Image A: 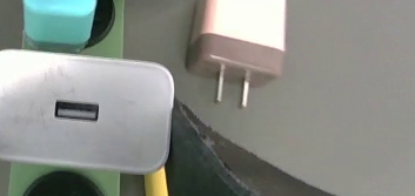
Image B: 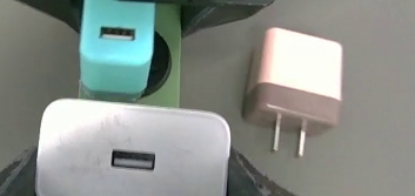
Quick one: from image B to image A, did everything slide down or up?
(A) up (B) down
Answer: (A)
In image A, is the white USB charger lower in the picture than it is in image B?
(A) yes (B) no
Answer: (B)
